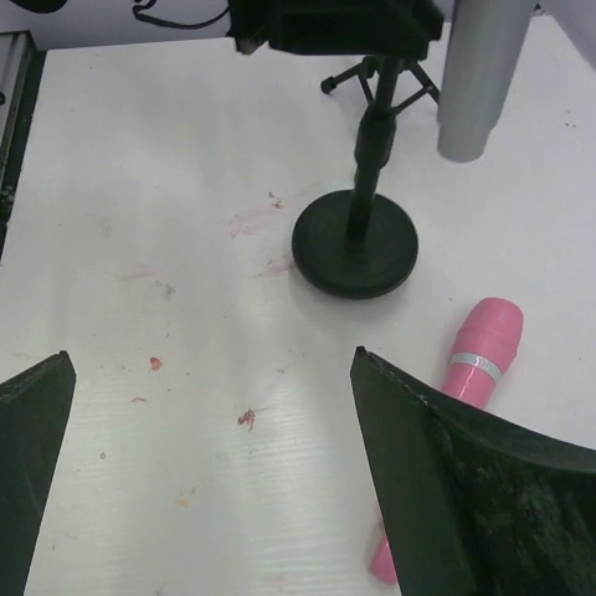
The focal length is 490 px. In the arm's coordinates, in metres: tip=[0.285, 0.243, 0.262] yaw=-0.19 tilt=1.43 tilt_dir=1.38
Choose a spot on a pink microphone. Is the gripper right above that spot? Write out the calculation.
Pink microphone: at (489, 335)
Going straight down, the gripper lands at: (227, 505)
Gap right in the picture ≈ 0.205 m
Gap up in the picture ≈ 0.113 m
Picture right, in the arm's axes = (cos(yaw), sin(yaw)) = (cos(-0.19), sin(-0.19)) = (0.982, -0.189)
Picture up, in the arm's axes = (-sin(yaw), cos(yaw)) = (0.189, 0.982)
Move = gap right × picture right + gap up × picture up = 0.205 × (0.982, -0.189) + 0.113 × (0.189, 0.982) = (0.223, 0.072) m
Target = tip + move = (0.285, 0.243) + (0.223, 0.072) = (0.508, 0.315) m
Distance to move = √(0.223² + 0.072²) = 0.234 m
Lined up (within 0.02 m)? 0.234 ≥ 0.02, so no
